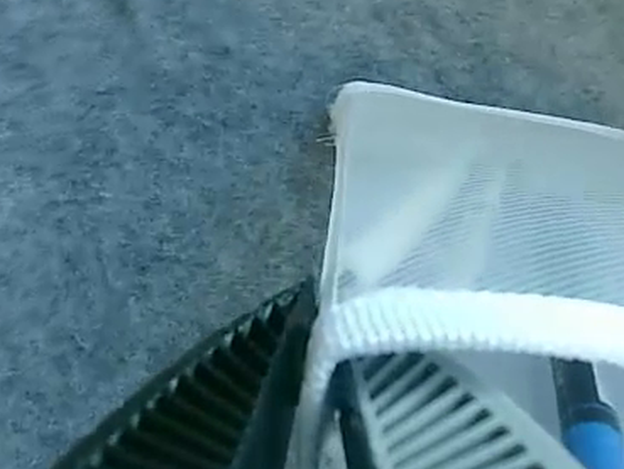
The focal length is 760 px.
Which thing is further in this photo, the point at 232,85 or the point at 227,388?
the point at 232,85

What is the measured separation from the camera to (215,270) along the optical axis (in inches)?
10.55

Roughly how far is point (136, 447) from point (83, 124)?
0.672 feet

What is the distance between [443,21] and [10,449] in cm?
22.4

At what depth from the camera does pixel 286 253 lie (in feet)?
0.895

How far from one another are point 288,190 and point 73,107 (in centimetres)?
8.4

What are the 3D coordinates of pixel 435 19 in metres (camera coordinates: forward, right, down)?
(0.312, 0.051, -0.089)

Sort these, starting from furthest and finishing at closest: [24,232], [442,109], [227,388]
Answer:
[442,109]
[24,232]
[227,388]

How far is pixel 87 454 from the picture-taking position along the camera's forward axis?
9.5cm

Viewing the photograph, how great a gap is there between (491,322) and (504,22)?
0.770 ft

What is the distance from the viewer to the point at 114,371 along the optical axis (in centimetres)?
25.4

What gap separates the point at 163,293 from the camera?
26.4 centimetres

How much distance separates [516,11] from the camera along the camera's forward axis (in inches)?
12.49

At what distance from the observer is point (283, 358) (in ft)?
0.391

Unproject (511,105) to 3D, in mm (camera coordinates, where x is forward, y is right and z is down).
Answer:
(302, 80, -52)

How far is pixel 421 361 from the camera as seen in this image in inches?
4.46
